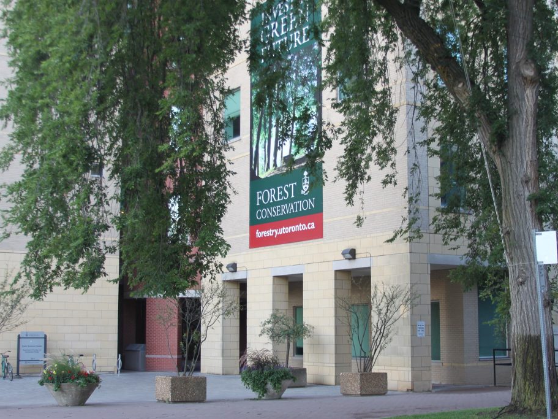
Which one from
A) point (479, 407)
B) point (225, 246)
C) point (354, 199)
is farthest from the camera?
point (354, 199)

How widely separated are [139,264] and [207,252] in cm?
156

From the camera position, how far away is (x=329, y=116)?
2505cm

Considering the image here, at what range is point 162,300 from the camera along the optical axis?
31891 millimetres

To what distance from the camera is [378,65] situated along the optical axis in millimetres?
18594

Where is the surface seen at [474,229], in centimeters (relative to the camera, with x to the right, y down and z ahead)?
(475, 48, 1791)

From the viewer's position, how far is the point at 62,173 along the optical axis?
1193 centimetres

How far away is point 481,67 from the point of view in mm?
16753

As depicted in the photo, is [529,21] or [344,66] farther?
[344,66]

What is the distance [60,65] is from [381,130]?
26.6 ft

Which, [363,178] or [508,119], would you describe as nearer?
[508,119]

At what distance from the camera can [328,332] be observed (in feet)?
79.6

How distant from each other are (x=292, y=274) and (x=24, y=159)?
48.6ft

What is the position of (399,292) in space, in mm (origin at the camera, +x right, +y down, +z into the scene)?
(3463, 2391, 21166)

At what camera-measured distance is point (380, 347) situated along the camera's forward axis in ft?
73.2

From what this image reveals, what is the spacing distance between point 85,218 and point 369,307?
14.6 metres

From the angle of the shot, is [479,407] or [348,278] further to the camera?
[348,278]

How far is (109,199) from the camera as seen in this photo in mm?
13739

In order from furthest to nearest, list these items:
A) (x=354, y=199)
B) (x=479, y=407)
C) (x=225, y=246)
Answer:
1. (x=354, y=199)
2. (x=479, y=407)
3. (x=225, y=246)

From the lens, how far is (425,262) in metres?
22.1

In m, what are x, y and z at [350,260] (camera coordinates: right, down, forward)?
(2.29, 1.63, 23.63)

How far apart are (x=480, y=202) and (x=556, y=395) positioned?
5781 millimetres

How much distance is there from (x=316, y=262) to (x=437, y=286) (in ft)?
13.8
